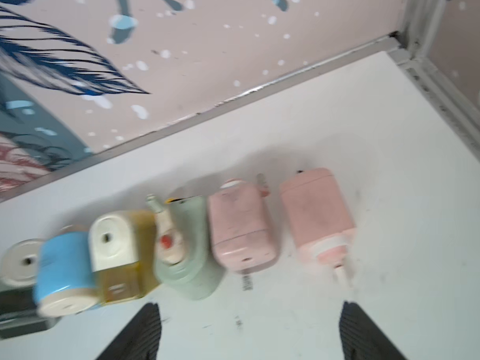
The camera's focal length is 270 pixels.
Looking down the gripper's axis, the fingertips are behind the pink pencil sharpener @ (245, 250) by 0.119 meters.
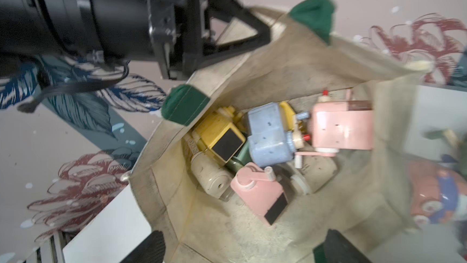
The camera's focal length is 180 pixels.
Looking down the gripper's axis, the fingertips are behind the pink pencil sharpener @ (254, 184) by 0.155 meters.
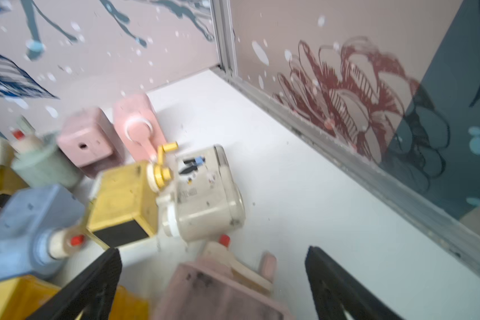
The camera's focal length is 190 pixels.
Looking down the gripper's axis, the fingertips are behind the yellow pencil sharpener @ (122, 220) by 0.071 meters.
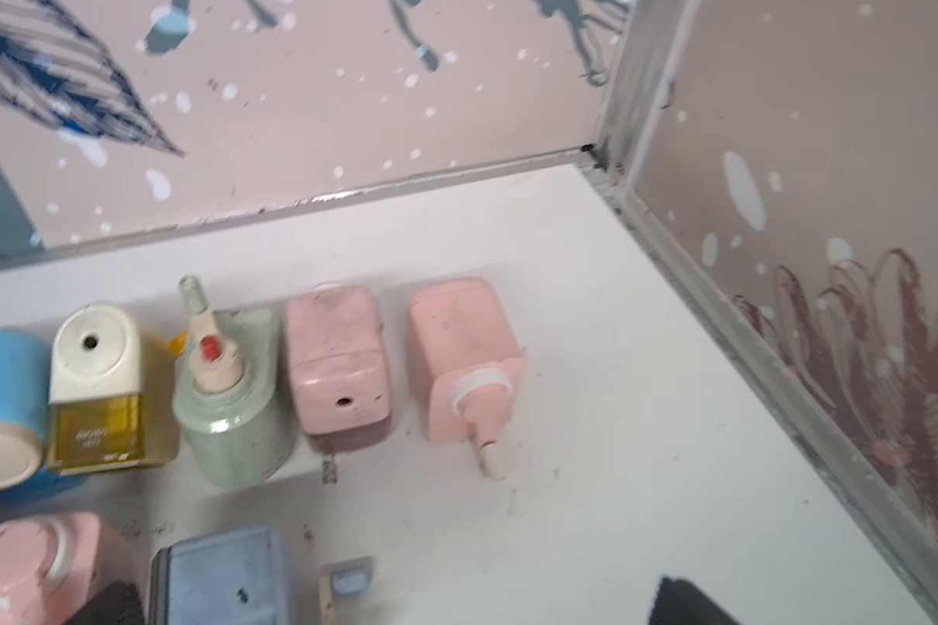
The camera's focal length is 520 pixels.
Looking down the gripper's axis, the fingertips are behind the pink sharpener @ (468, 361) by 0.176 meters.
